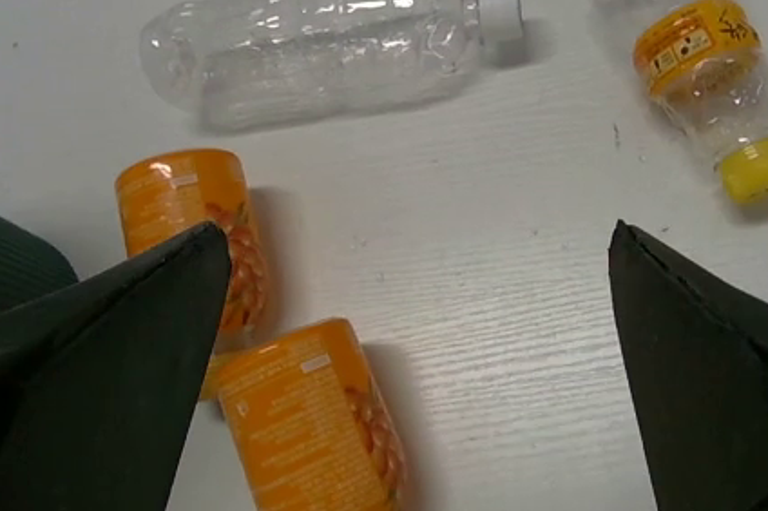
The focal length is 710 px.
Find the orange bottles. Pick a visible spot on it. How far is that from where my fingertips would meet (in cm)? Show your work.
Where the fingertips would meet: pixel (417, 242), depth: about 14.9 cm
Orange bottles: pixel (310, 444), depth: about 27.5 cm
Ahead = object depth - fingertip depth = 27.5 - 14.9 = 12.6 cm
Right of the fingertips: about -4.7 cm
Down from the fingertips: about 9.3 cm
Total distance = sqrt(ahead^2 + right^2 + down^2) = sqrt(12.6^2 + (-4.7)^2 + 9.3^2) = 16.4 cm
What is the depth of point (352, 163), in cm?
39.9
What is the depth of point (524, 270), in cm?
35.0
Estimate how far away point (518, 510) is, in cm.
30.6
